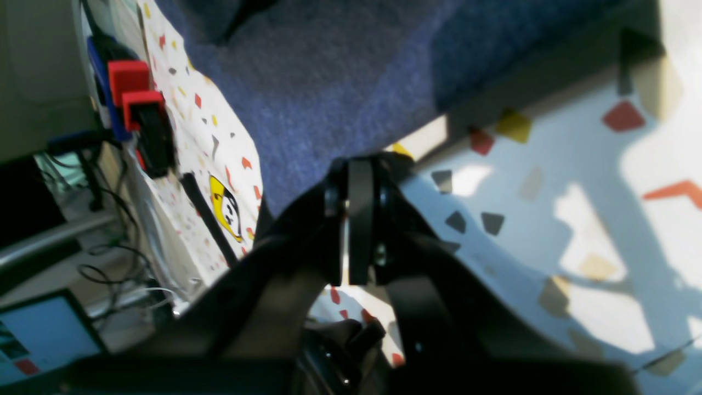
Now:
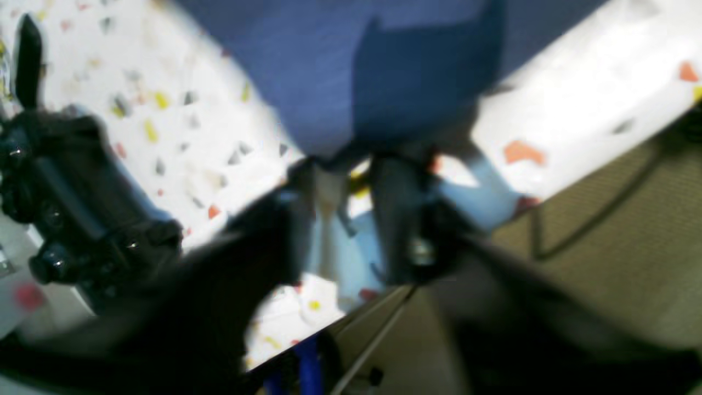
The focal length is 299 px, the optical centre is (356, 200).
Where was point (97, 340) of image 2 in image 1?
on the gripper
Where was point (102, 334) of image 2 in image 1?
on the gripper
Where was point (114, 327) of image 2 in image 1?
on the gripper
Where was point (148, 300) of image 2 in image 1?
on the gripper
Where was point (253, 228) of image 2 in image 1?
on the gripper
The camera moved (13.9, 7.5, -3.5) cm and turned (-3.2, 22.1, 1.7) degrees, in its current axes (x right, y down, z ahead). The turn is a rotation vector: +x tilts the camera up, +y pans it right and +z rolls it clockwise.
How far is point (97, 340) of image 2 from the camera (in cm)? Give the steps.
Match in image 1: it moves with the camera, so can't triangulate
Depth ≈ 4.8 cm
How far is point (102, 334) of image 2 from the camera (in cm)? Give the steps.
Match in image 1: it moves with the camera, so can't triangulate
Depth ≈ 4.9 cm
